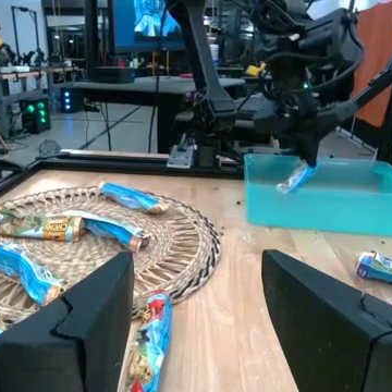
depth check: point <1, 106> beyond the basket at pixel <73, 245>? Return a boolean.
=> true
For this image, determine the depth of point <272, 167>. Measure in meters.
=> Estimated at 0.695 meters.
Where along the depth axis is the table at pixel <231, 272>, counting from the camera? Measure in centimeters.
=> I'd estimate 43.0 centimeters.
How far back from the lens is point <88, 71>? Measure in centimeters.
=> 128.7 centimeters, roughly.
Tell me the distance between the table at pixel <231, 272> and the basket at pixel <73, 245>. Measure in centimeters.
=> It comes to 20.3 centimeters.
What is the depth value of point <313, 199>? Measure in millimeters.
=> Maybe 533 millimeters.
